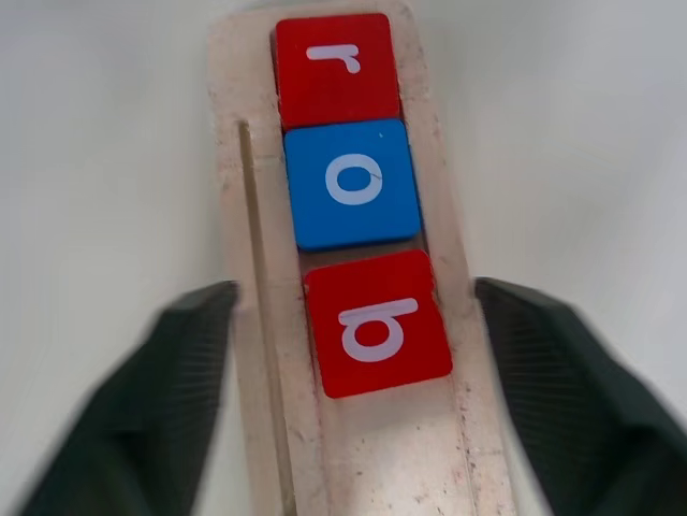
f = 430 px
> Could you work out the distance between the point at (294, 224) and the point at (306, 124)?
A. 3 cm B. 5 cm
A.
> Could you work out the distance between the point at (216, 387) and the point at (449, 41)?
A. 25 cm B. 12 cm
B.
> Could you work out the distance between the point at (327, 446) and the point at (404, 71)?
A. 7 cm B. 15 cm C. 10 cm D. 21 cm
C.
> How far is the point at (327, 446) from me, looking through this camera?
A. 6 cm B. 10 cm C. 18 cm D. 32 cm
B.
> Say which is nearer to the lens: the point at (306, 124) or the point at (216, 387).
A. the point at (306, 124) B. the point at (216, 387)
B.
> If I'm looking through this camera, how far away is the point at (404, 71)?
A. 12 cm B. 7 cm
A.
